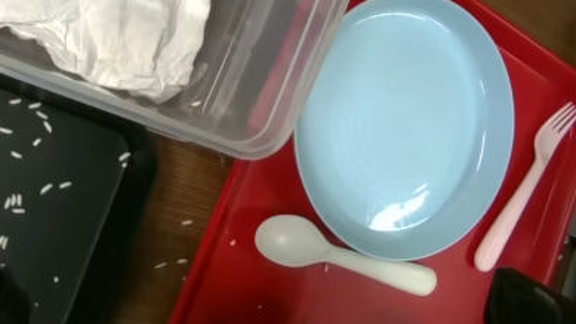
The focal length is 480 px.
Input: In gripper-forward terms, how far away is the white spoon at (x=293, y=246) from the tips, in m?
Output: 0.173 metres.
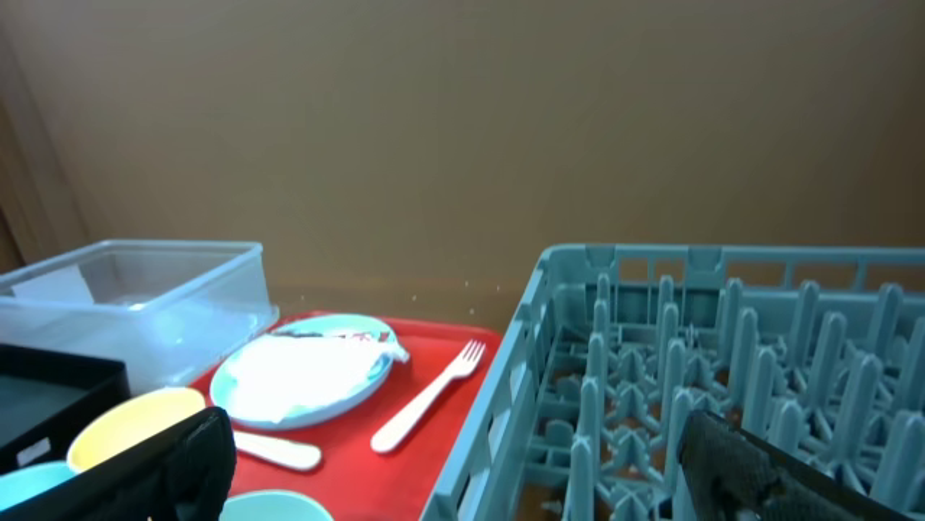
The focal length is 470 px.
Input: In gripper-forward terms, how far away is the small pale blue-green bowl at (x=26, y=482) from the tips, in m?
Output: 0.152 metres.
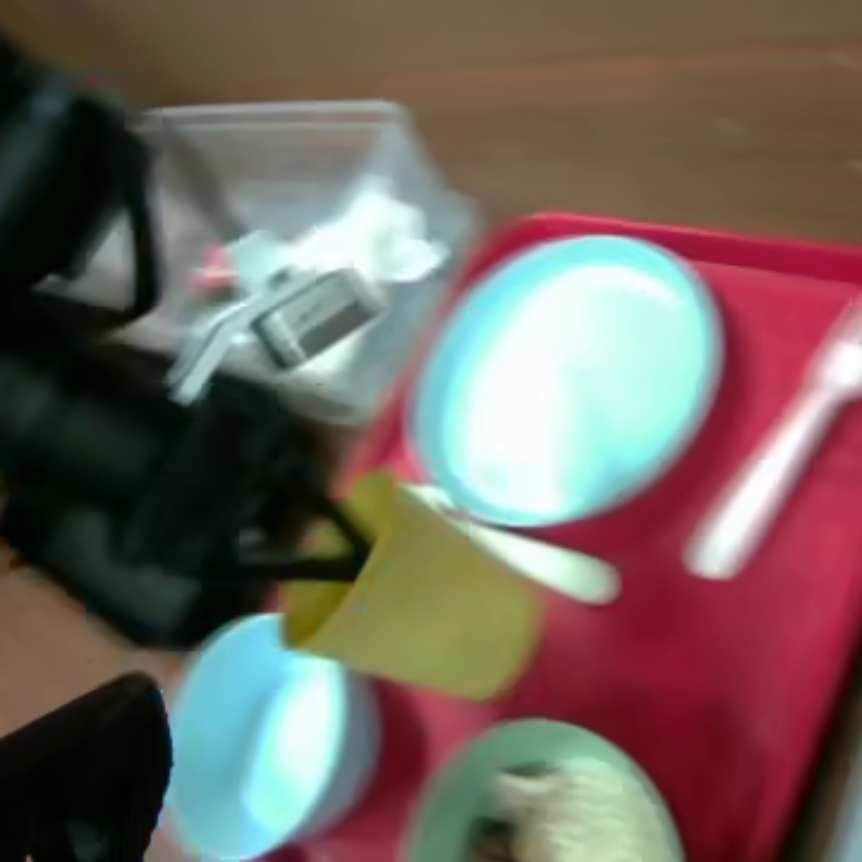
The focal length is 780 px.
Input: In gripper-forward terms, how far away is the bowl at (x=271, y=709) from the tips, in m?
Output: 0.258 metres.
